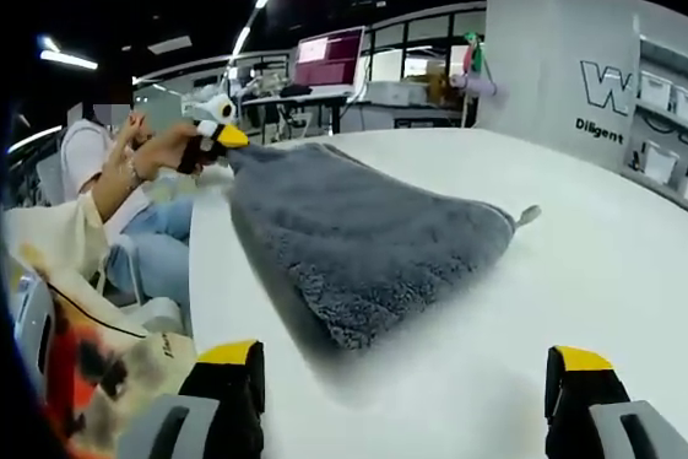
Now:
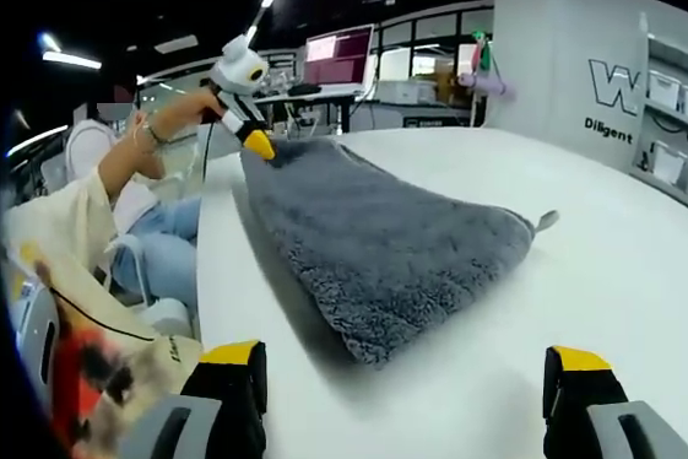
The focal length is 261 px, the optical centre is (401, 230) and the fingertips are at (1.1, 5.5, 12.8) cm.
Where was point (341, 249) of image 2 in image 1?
[326, 244]
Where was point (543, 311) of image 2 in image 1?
[526, 302]
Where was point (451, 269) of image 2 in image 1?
[431, 261]
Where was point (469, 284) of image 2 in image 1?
[447, 275]
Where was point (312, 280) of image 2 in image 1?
[298, 274]
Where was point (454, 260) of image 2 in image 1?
[434, 252]
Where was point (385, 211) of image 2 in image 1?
[370, 207]
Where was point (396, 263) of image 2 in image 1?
[378, 255]
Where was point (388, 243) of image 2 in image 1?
[371, 237]
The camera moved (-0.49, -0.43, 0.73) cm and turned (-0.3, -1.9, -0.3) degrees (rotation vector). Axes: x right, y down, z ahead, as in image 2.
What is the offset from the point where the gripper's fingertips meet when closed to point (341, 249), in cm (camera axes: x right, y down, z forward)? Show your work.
Match in image 1: (326, 244)
Lens distortion: small
Without the rotation = (326, 244) rotated by (0.3, 1.9, 0.3) degrees = (335, 242)
Disparity in y = 242 - 249 = -7 px, too small to triangulate
Depth ~ 17.0 cm
Right of the camera = (x - centre x) * depth / focal length = (341 - 401) * 17.0 / 261 = -3.9 cm
Down from the camera = (y - centre y) * depth / focal length = (249 - 230) * 17.0 / 261 = 1.2 cm
From the fingertips = (right, down, depth) - fingertips = (-3.9, 1.2, 17.0) - (1.1, 5.5, 12.8) = (-5.0, -4.3, 4.2) cm
Between the fingers? no
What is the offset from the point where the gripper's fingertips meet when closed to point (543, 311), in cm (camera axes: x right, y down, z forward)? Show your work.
Match in image 1: (526, 302)
Lens distortion: too large to triangulate
Depth ~ 16.3 cm
Right of the camera ~ 10.4 cm
Down from the camera ~ 5.9 cm
From the fingertips = (right, down, depth) - fingertips = (10.4, 5.9, 16.3) - (1.1, 5.5, 12.8) = (9.3, 0.4, 3.5) cm
Between the fingers? no
